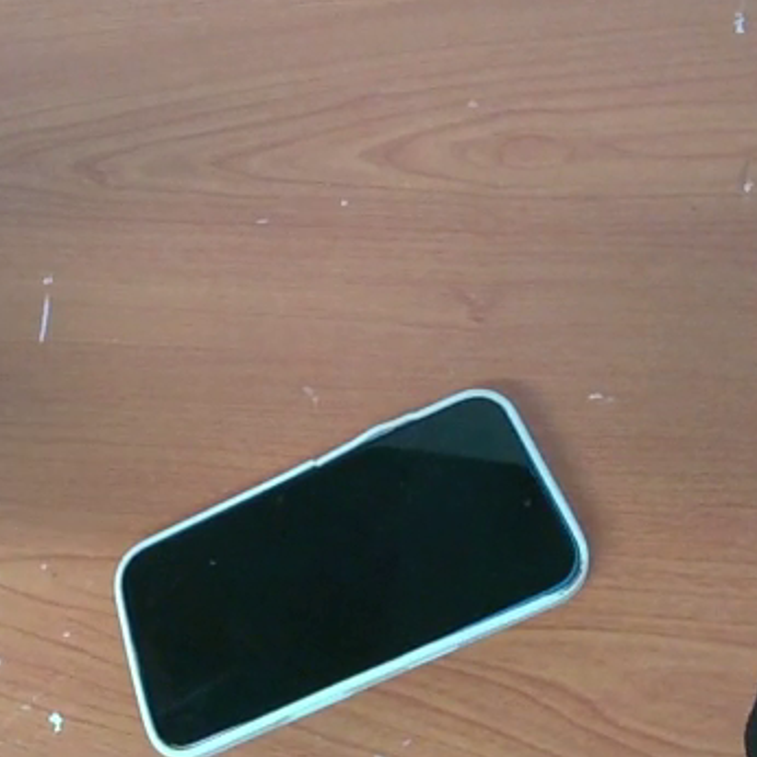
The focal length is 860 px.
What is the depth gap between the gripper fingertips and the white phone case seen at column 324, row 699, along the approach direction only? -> 11.6 cm
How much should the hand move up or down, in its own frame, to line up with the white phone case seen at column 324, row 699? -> down: 13.9 cm
